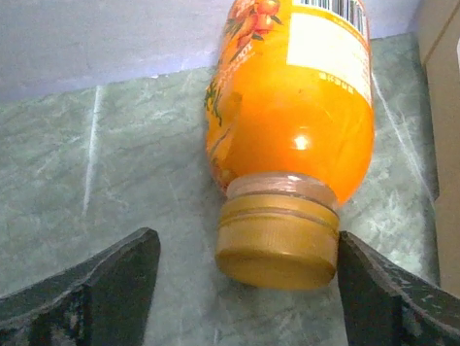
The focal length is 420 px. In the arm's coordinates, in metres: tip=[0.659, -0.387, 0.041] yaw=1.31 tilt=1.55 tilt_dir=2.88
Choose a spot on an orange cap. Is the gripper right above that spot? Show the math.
Orange cap: pixel (278, 245)
Going straight down, the gripper lands at: (246, 237)
Error right in the picture ~ 0.006 m
Error up in the picture ~ -0.015 m
Picture right, in the arm's axes = (cos(yaw), sin(yaw)) = (cos(1.31), sin(1.31)) = (0.258, 0.966)
Picture up, in the arm's axes = (-sin(yaw), cos(yaw)) = (-0.966, 0.258)
Move = error right * picture right + error up * picture up = 0.006 * (0.258, 0.966) + (-0.015) * (-0.966, 0.258) = (0.016, 0.002) m
New position = tip + move = (0.659, -0.387) + (0.016, 0.002) = (0.675, -0.385) m
Length of the move = sqrt(0.016**2 + 0.002**2) = 0.016 m
Lined up (within 0.02 m)? 0.016 < 0.02, so yes
